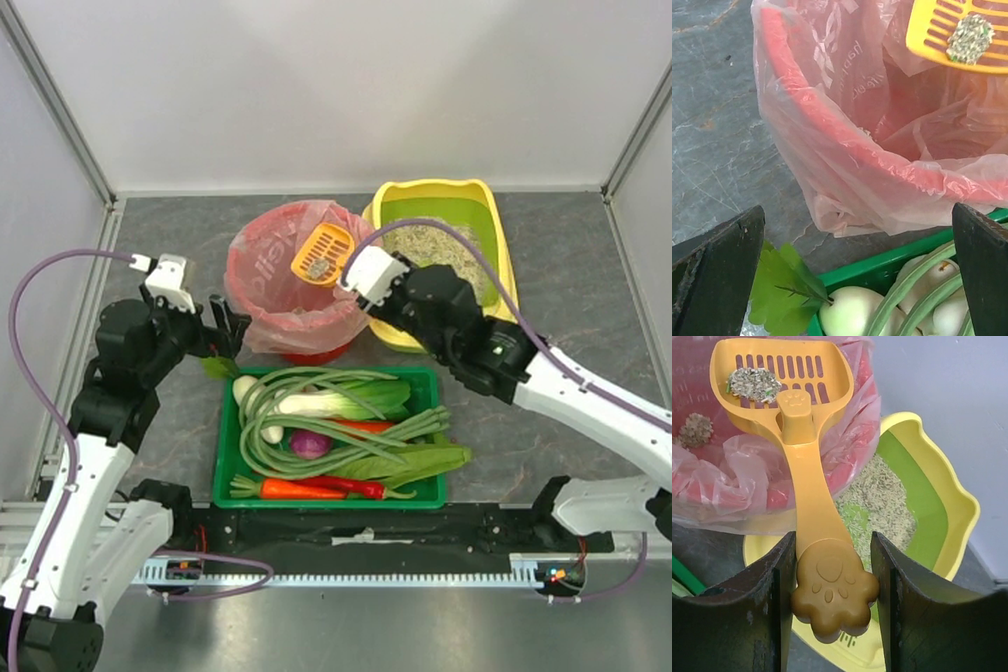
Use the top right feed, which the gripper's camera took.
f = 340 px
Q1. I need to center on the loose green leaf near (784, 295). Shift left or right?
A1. left

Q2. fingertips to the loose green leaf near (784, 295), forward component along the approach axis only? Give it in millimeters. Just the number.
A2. 10

